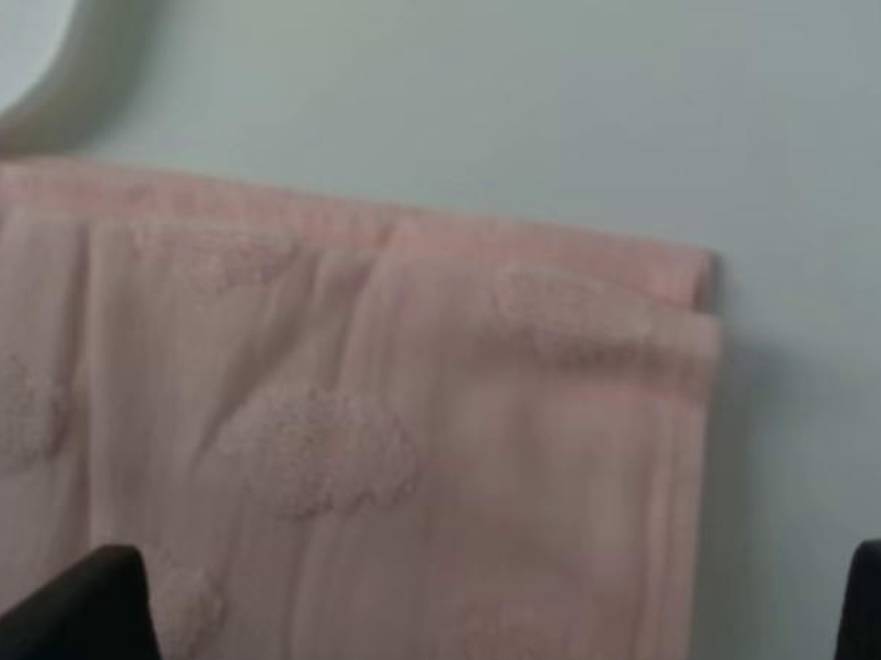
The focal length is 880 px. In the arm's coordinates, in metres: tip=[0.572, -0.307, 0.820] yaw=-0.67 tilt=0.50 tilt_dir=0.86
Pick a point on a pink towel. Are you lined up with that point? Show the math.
Pink towel: at (390, 440)
Where the gripper would land: (473, 520)
Offset right in the picture ≈ -0.019 m
Offset up in the picture ≈ 0.019 m
Picture right, in the arm's axes = (cos(yaw), sin(yaw)) = (cos(-0.67), sin(-0.67)) = (0.784, -0.621)
Picture up, in the arm's axes = (-sin(yaw), cos(yaw)) = (0.621, 0.784)
Move = offset right × picture right + offset up × picture up = -0.019 × (0.784, -0.621) + 0.019 × (0.621, 0.784) = (-0.003, 0.027) m
New position = tip + move = (0.572, -0.307) + (-0.003, 0.027) = (0.569, -0.280) m
Distance to move = √((-0.003)² + 0.027²) = 0.027 m
Lined up (within 0.02 m)? 0.027 ≥ 0.02, so no
